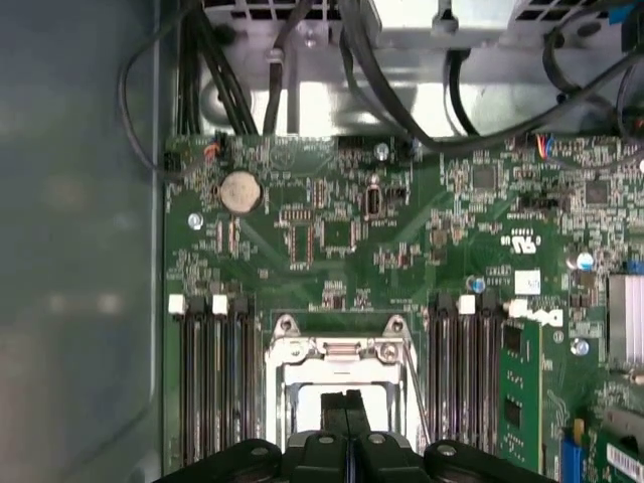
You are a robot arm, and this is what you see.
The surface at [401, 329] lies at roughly 20 centimeters from the camera.
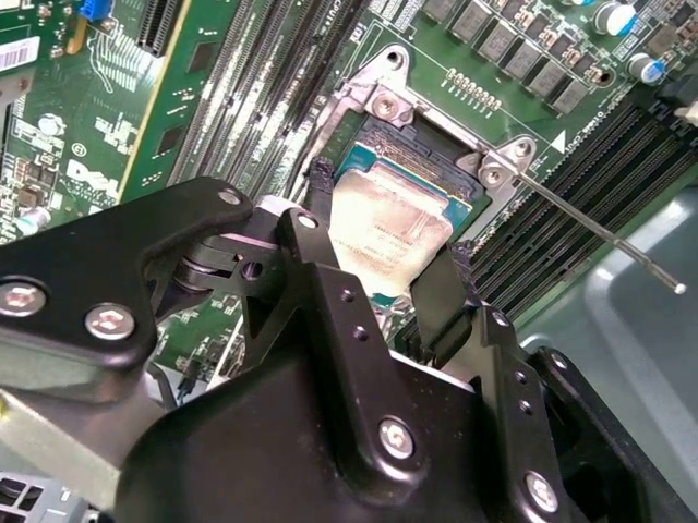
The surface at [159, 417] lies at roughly 6 centimeters from the camera.
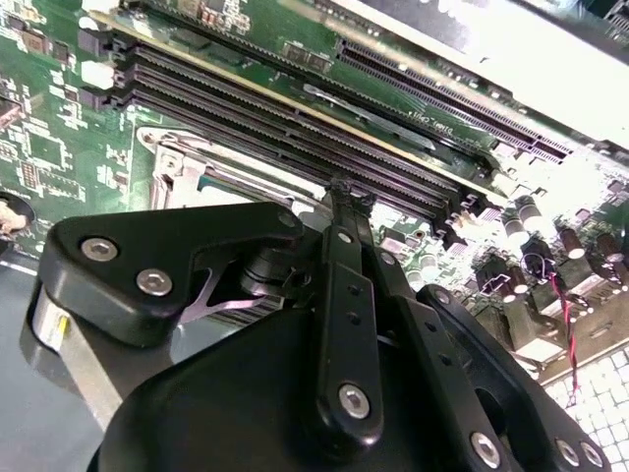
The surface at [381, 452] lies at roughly 6 centimeters from the camera.
